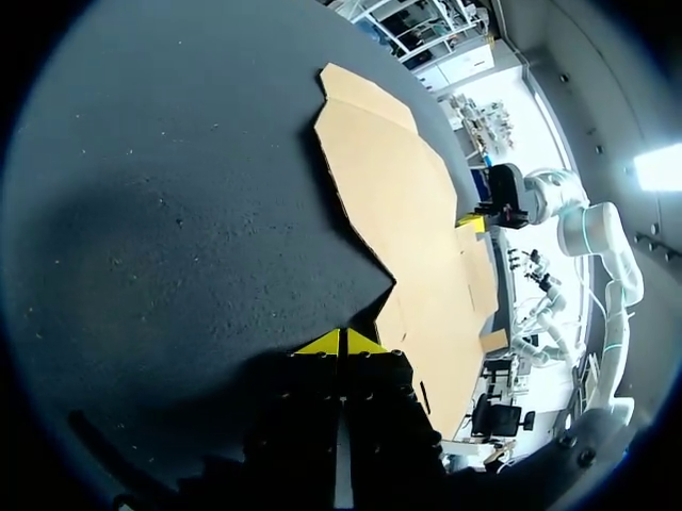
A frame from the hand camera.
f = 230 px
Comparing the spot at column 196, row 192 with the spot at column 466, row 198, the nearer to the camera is the spot at column 196, row 192.
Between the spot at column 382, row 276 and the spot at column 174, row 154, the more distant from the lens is the spot at column 382, row 276.
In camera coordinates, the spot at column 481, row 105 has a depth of three hundred thirty-four centimetres.
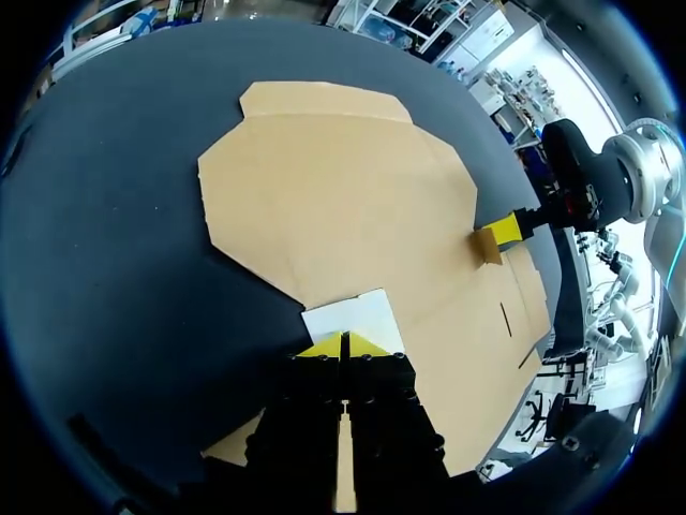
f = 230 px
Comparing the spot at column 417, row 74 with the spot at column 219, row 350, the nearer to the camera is the spot at column 219, row 350.
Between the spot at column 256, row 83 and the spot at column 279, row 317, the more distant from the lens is the spot at column 256, row 83.
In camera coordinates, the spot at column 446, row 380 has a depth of fourteen centimetres.
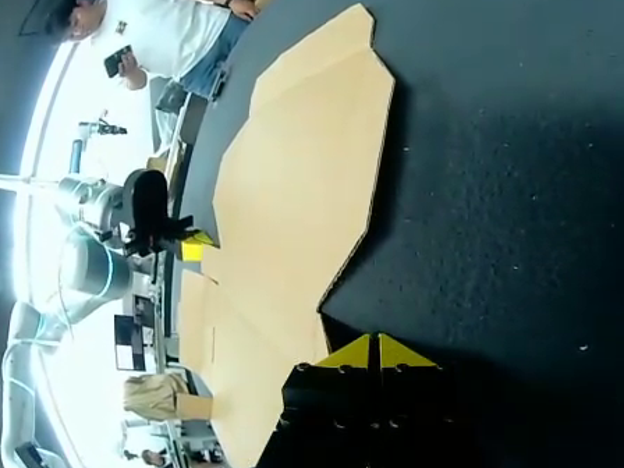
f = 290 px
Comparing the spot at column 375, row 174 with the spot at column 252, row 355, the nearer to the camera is the spot at column 375, row 174.
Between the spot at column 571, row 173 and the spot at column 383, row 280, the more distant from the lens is the spot at column 383, row 280.
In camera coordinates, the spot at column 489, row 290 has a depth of seven centimetres.
